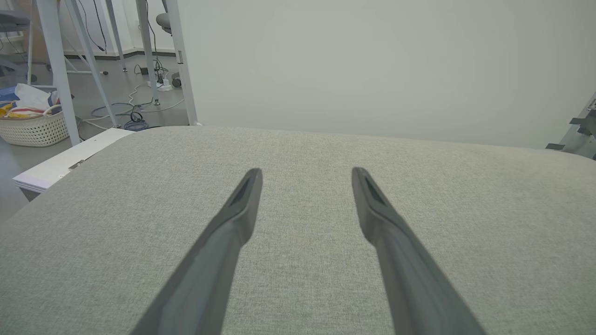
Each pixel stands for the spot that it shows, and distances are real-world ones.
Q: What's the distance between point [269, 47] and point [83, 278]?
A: Looks like 0.571 m.
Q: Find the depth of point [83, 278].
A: 0.189 m.
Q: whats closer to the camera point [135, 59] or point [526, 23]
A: Point [526, 23], it seems.
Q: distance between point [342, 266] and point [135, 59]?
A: Straight line: 3.110 m.
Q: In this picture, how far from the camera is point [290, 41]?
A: The depth is 0.570 m.
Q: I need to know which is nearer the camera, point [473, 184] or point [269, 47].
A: I'd say point [473, 184].
